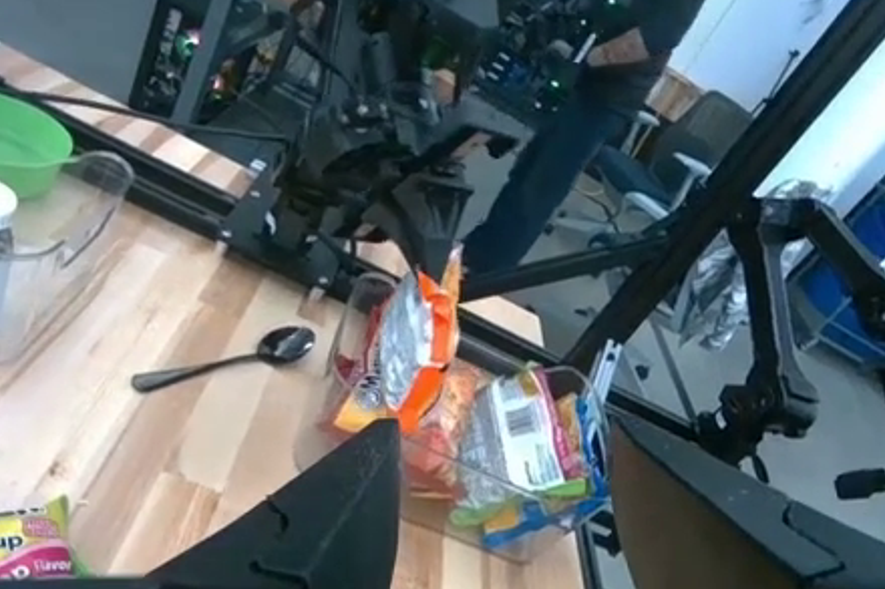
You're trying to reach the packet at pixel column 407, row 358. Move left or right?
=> left
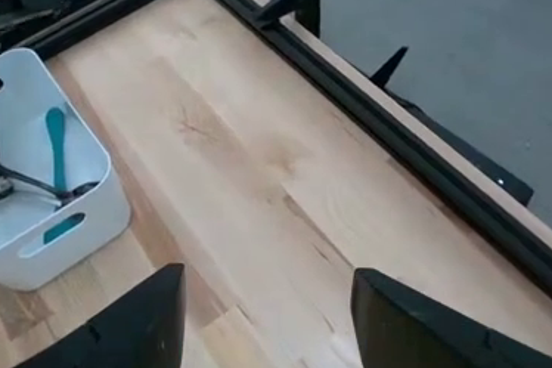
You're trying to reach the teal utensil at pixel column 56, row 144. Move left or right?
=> left
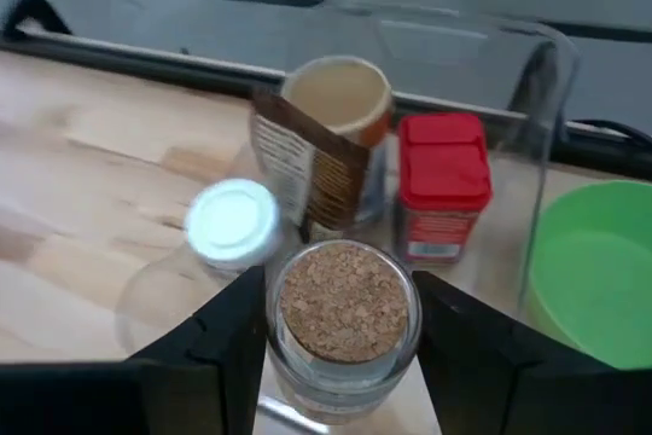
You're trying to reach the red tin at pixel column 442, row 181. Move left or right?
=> right
